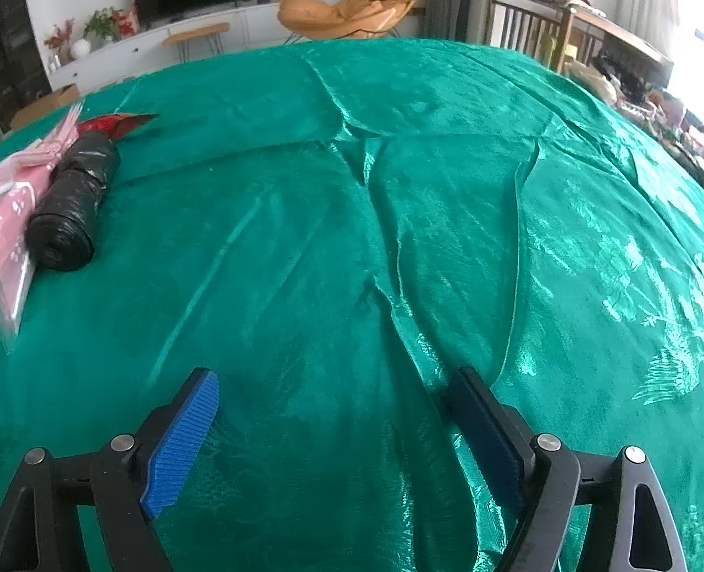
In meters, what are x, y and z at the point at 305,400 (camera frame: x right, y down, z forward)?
(-0.016, 0.041, 0.115)

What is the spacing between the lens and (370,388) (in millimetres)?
118

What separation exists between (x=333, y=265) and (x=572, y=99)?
0.424 meters

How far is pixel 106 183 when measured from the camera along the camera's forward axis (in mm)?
167

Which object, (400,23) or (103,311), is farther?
(400,23)

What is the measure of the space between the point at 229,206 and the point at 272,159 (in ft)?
0.168

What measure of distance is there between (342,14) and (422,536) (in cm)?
221.0

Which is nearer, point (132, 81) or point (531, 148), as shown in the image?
point (531, 148)

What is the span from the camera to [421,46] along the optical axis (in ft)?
1.399

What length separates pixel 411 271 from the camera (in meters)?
0.152

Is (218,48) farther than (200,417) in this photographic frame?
Yes

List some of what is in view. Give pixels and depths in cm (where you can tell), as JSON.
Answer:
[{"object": "black bag roll", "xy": [73, 204], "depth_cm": 13.6}, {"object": "pink packet", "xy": [1, 226]}, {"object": "green cloth", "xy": [389, 226], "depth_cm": 16.9}]

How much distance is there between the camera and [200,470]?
96 millimetres

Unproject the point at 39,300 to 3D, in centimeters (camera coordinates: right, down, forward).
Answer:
(-17.8, 0.9, 13.3)

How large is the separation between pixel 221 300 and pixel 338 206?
79 mm

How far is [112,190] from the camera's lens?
191mm

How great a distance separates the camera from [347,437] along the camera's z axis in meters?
0.107

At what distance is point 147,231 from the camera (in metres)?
0.166
